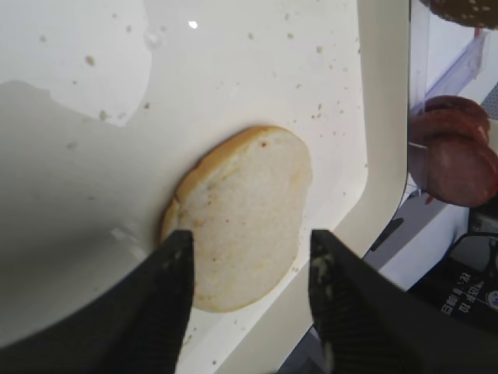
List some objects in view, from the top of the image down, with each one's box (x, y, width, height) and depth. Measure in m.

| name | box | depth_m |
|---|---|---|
| white tray | [0, 0, 408, 374] | 0.118 |
| clear plastic container | [409, 0, 80, 190] | 0.224 |
| red sausage slice | [409, 109, 79, 37] | 0.252 |
| bread slice | [162, 126, 150, 186] | 0.162 |
| red sausage slice | [425, 136, 73, 71] | 0.243 |

